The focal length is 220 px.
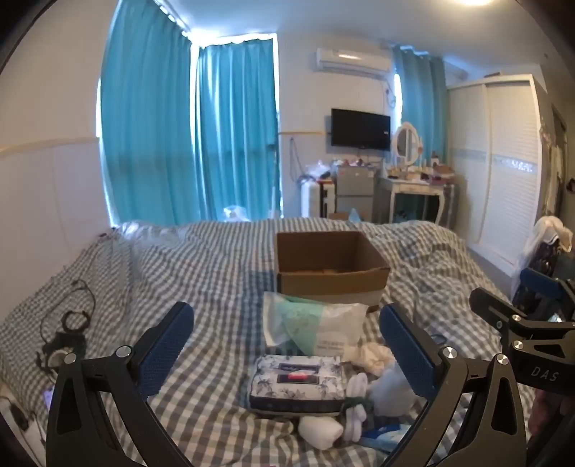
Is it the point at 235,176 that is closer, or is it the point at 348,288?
the point at 348,288

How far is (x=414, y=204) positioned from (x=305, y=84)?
189.2 centimetres

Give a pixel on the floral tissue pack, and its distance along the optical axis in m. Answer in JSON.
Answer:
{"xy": [298, 384], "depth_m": 0.225}

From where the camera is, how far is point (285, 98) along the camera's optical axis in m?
2.057

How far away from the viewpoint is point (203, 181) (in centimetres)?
232.2

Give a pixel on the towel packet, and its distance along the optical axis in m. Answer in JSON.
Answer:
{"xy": [313, 323], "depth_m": 0.321}

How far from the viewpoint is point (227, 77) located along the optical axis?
6.336 feet

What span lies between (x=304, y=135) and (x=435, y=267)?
83.64 inches

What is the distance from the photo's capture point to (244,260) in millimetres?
620

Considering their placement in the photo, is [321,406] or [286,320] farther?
[286,320]

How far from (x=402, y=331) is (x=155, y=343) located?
107 millimetres

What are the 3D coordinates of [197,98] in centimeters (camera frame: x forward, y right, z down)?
(196.5, -99.0, -160.7)

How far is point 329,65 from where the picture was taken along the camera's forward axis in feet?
5.947

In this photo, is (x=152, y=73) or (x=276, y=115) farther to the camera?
(x=276, y=115)

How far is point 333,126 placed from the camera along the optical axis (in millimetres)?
2099

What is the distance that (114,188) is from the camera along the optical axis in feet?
3.140

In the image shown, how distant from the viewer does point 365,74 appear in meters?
1.898

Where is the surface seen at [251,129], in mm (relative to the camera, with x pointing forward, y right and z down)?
(2216, -385, -1245)

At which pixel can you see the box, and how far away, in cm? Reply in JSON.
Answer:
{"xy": [331, 266], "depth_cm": 57.7}

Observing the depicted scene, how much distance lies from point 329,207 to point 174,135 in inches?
63.44
